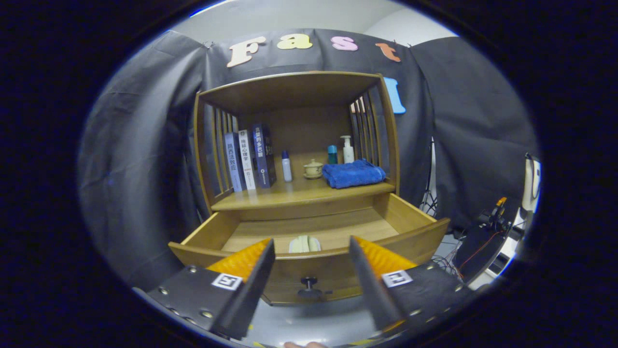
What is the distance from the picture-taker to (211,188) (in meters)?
0.39

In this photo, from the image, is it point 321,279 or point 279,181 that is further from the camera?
point 279,181

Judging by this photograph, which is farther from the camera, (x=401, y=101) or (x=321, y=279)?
(x=401, y=101)

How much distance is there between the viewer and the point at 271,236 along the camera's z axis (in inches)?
16.20

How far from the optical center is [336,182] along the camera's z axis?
43.7cm

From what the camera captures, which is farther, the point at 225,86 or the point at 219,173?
the point at 219,173

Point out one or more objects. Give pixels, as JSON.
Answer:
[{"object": "drawer", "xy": [309, 232]}]

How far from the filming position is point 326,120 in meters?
0.69

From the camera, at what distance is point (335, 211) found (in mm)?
513

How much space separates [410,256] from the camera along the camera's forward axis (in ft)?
0.69

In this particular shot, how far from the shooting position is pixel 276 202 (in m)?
0.38

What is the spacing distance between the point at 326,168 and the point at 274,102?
1.189 feet

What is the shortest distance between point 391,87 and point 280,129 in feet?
2.50

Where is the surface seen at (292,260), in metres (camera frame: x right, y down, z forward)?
(-0.026, 0.116, 0.177)

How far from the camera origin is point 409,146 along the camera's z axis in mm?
822

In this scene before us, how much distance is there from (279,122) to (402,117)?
735 millimetres

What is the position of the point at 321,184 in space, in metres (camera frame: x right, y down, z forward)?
(0.027, 0.016, 0.519)

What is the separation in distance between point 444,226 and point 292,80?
0.54m
